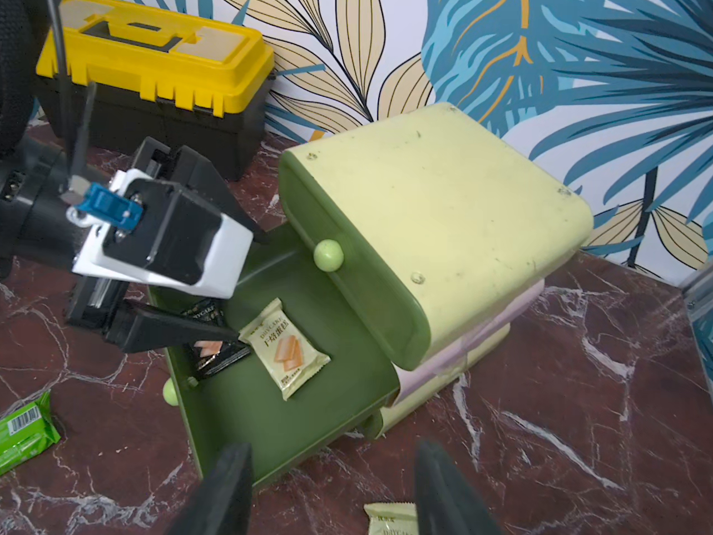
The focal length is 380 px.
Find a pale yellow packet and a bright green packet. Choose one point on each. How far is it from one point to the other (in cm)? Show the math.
Pale yellow packet: at (293, 360), depth ~ 34.9 cm
Bright green packet: at (23, 435), depth ~ 34.8 cm
Difference across the image ~ 25.9 cm
Depth difference = 34.9 - 34.8 = 0.1 cm
Total distance = sqrt(difference across the image**2 + depth difference**2) = sqrt(25.9**2 + 0.1**2) = 25.9 cm
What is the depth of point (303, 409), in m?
0.341
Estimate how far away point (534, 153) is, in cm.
59.0
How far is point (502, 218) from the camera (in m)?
0.289
